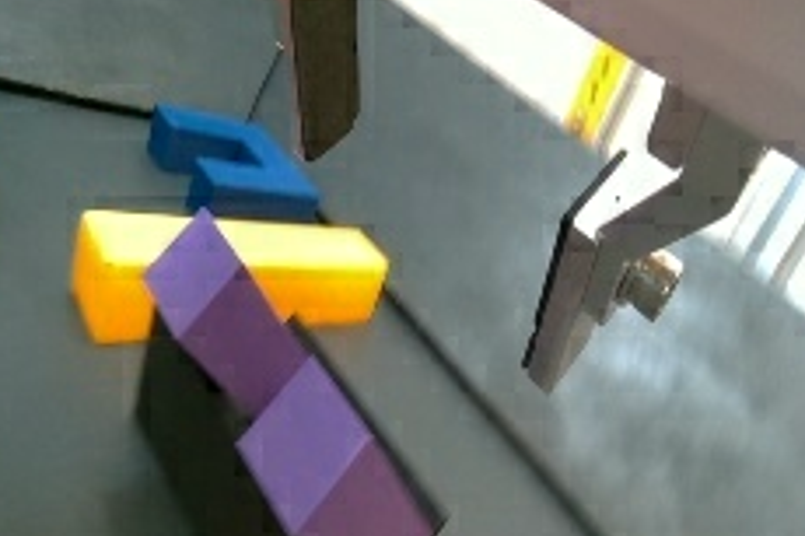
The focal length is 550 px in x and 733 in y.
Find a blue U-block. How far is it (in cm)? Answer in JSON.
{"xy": [278, 183], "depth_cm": 43.4}
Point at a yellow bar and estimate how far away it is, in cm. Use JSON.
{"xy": [306, 271], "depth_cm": 35.0}
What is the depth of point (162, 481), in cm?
23.7
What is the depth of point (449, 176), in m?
0.487
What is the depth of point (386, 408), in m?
0.352
